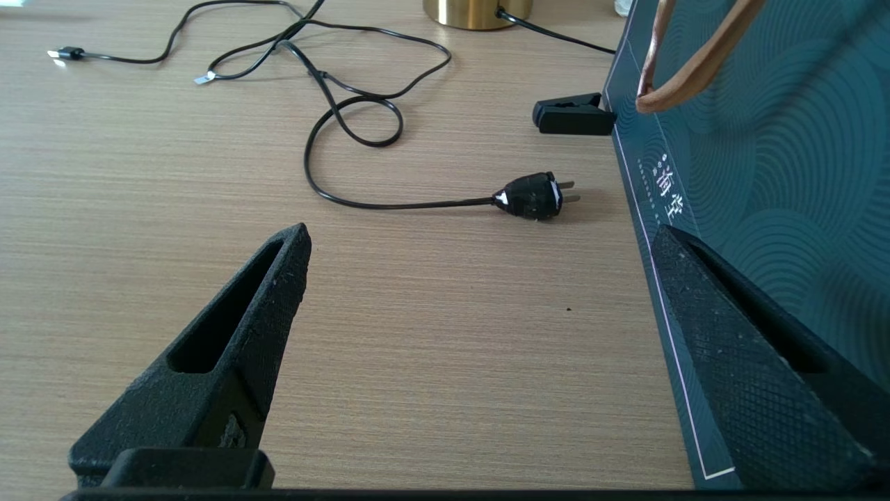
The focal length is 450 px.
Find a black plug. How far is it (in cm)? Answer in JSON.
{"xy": [532, 199], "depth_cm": 28.7}
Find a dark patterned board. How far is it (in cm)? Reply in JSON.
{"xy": [755, 165], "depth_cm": 17.9}
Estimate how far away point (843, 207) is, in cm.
13.6
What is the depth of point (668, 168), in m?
0.26
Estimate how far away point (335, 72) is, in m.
0.41
